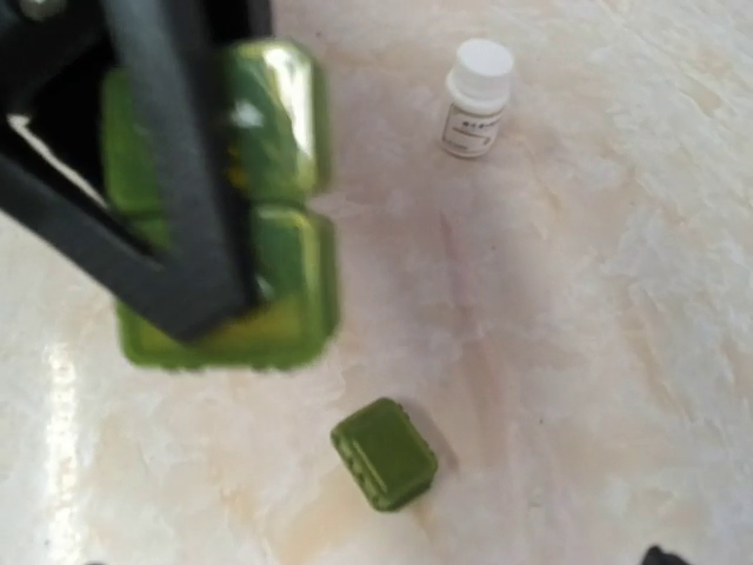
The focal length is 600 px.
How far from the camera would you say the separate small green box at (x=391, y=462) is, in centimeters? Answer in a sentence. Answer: The separate small green box at (x=391, y=462) lies at roughly 21.8 cm from the camera.
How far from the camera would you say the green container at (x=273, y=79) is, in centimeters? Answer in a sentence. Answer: The green container at (x=273, y=79) lies at roughly 9.7 cm from the camera.
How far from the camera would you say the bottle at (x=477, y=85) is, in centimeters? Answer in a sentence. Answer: The bottle at (x=477, y=85) lies at roughly 28.3 cm from the camera.
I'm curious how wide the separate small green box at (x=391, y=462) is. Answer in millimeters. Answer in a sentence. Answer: The span of the separate small green box at (x=391, y=462) from edge to edge is 30 mm.
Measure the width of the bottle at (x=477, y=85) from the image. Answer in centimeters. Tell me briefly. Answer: The width of the bottle at (x=477, y=85) is 3.2 cm.
